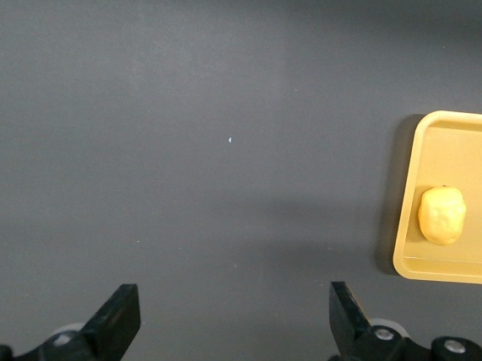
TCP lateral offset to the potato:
28.1 centimetres right
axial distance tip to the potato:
31.0 centimetres
